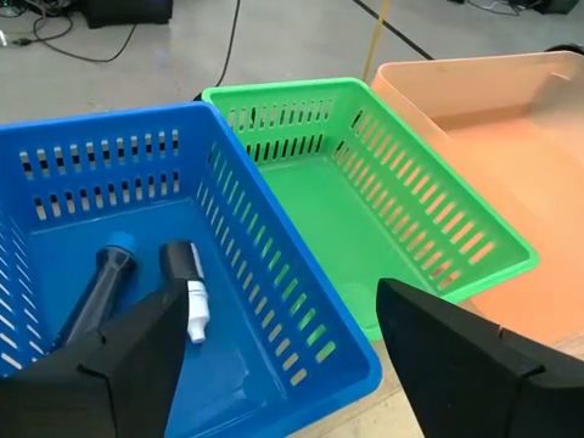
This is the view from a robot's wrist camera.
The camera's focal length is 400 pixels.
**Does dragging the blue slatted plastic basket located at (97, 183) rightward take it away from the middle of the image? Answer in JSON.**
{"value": "no"}

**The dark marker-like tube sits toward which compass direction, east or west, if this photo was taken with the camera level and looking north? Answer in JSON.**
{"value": "west"}

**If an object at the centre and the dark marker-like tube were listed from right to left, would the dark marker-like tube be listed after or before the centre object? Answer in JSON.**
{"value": "after"}

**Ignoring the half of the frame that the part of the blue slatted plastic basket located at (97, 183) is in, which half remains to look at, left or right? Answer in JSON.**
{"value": "right"}

